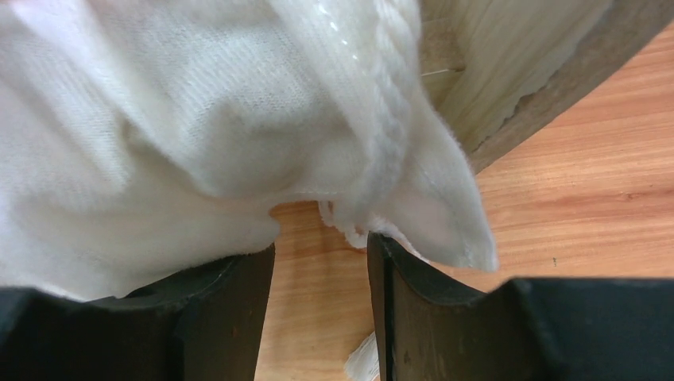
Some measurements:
Question: Which of the surface at (445, 281) and the surface at (350, 323) is the camera farther from?
Answer: surface at (350, 323)

Question: Checking: how far is the surface at (266, 203) from my camera right now (inches)? No need to be exact.
Answer: 4

Question: Which is at less depth: the surface at (427, 282) or the surface at (346, 313)?
Answer: surface at (427, 282)

Question: Not the pixel distance, the real one: how far is the surface at (350, 323) from the surface at (266, 203) (inches)? No need to be exact.
Answer: 4

